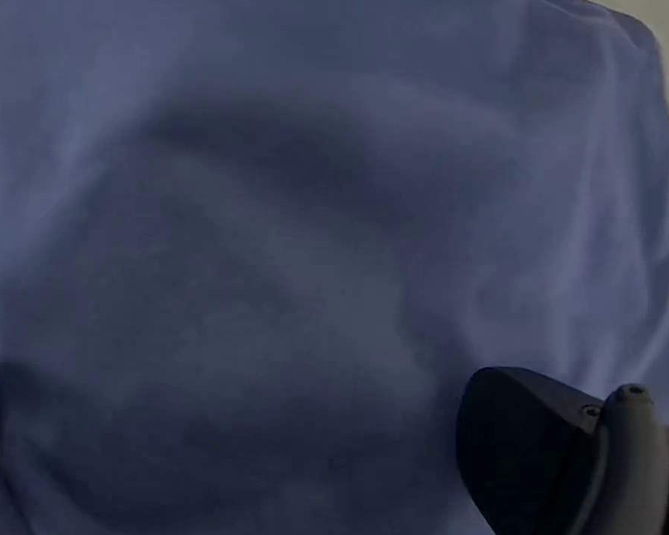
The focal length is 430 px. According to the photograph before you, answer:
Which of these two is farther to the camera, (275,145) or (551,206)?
(551,206)

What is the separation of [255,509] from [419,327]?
55 millimetres

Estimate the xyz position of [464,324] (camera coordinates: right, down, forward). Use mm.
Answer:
(32, 15, 103)

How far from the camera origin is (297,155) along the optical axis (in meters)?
0.095

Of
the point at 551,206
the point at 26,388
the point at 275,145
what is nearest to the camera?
the point at 26,388

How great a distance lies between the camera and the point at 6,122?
7.4 centimetres

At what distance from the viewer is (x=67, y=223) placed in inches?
3.03

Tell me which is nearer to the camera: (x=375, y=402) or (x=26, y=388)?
(x=26, y=388)

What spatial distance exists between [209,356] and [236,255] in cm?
2.2

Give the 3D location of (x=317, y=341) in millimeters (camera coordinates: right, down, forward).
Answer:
(-3, 16, 91)

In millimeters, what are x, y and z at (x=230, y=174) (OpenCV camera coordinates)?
(-23, -20, 90)

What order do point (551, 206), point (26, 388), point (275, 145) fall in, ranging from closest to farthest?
point (26, 388), point (275, 145), point (551, 206)

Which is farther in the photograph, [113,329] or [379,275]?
[379,275]

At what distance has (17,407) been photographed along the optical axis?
2.72 inches

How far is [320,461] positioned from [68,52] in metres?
0.116

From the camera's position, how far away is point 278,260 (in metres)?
0.091

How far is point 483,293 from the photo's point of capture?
4.19 inches

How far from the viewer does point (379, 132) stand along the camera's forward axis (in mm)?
97

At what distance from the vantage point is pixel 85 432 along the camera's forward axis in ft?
0.246

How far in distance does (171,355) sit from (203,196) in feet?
0.113

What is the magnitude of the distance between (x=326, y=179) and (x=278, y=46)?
36 millimetres

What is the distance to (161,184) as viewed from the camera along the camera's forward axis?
8.5cm

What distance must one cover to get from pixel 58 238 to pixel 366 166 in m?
0.072
